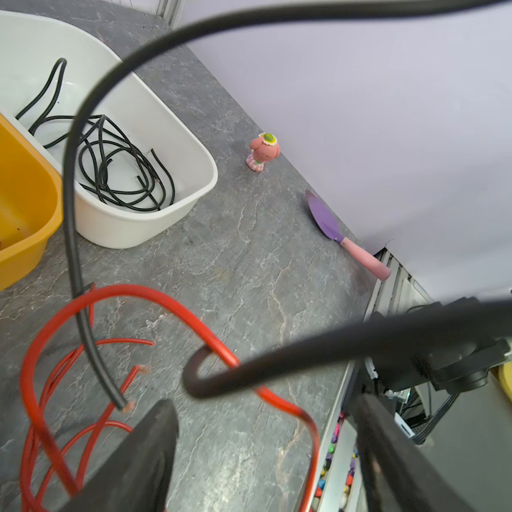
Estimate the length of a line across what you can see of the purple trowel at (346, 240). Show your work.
Actual size: about 19.3 cm
Edges: (307, 201), (385, 280)
Size in the image = sqrt((385 - 307)^2 + (280 - 201)^2) = 111 px
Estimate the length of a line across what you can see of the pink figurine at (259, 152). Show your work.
Actual size: about 6.3 cm
Edges: (247, 164), (275, 138)
Size in the image = sqrt((275 - 247)^2 + (164 - 138)^2) = 38 px
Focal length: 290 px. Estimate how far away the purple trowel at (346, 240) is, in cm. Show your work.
Depth = focal length * actual size / size in the image = 290 * 19.3 / 111 = 50.4 cm
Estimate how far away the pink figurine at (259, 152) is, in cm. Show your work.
Depth = focal length * actual size / size in the image = 290 * 6.3 / 38 = 48.1 cm
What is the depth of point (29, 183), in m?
0.225
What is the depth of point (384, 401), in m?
0.368
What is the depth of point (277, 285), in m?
0.388
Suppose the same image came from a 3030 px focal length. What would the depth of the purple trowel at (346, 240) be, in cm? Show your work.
Depth = focal length * actual size / size in the image = 3030 * 19.3 / 111 = 526.8 cm
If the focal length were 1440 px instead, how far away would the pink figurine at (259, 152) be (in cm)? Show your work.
Depth = focal length * actual size / size in the image = 1440 * 6.3 / 38 = 238.7 cm
